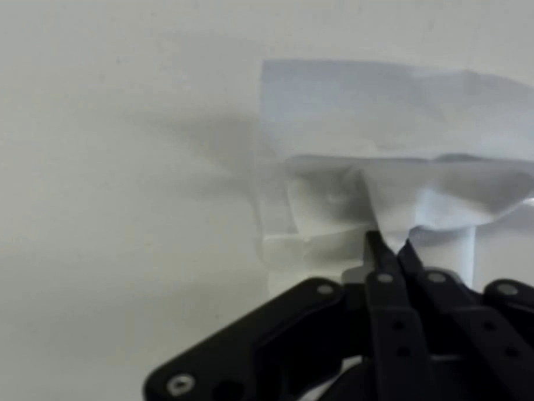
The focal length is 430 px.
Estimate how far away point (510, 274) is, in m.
0.179
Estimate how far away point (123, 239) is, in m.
0.171
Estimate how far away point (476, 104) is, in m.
0.158
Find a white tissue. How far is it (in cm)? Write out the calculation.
Position in the image: (439, 144)
Opposite edges: (441, 231), (454, 71)
Apparent size = √((454 - 441)² + (231 - 71)²) = 161 px
True size ≈ 5.9 cm
Distance from the camera = focal length · true size / apparent size = 430 · 5.9 / 161 = 15.8 cm
